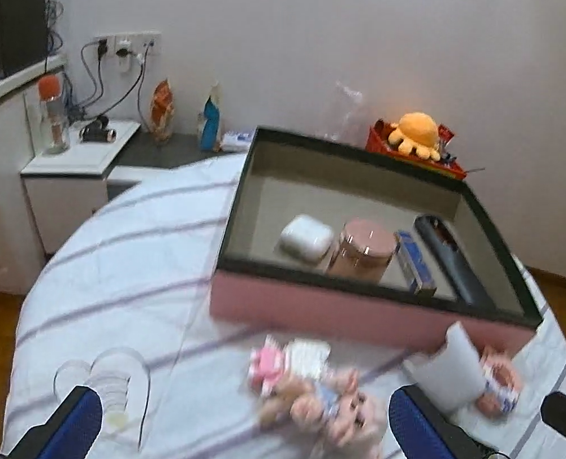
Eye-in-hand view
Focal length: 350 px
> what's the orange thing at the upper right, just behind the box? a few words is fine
an orange plush toy
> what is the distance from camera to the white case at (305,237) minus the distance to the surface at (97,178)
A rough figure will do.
-595 millimeters
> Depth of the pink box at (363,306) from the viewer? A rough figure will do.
231 millimeters
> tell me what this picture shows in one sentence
an open box with a few small items in it sits on a white striped surface, with some toys in front and a wall with plugged-in cables behind.
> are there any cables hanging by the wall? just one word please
yes
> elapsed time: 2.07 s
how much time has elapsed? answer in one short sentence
2.07 seconds have elapsed.
